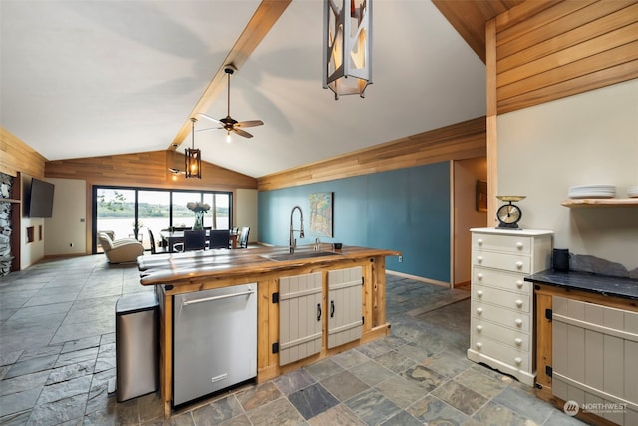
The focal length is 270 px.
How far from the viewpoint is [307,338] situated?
2285mm

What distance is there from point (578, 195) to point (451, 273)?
9.68ft

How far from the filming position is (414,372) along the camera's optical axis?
2223 mm

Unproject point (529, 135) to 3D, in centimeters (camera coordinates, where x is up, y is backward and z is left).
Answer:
(68, -235, -183)

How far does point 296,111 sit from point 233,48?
1.72 meters

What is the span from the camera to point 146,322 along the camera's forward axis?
1.92 m

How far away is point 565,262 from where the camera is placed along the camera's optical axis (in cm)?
210

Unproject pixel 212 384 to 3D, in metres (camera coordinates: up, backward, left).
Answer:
(-1.20, -1.88, 0.74)

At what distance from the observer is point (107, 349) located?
2.59 meters

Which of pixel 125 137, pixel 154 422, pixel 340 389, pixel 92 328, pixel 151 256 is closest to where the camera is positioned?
pixel 154 422

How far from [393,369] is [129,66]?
14.7 feet

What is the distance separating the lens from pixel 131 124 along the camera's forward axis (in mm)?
5832

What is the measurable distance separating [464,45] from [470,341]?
3050 mm

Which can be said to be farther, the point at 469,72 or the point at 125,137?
the point at 125,137

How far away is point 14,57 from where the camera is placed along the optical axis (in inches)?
107

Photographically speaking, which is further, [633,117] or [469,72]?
[469,72]

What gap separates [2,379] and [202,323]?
1789 mm

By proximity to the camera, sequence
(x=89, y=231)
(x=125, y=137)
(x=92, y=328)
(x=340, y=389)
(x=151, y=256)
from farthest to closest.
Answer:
(x=89, y=231) → (x=125, y=137) → (x=92, y=328) → (x=151, y=256) → (x=340, y=389)

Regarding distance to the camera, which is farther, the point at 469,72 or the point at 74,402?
the point at 469,72

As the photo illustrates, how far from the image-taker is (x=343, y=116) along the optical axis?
4895mm

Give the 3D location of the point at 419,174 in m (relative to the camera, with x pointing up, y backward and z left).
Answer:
(0.74, -5.16, -1.91)

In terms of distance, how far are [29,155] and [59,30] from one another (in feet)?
19.9

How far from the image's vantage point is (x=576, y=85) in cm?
209
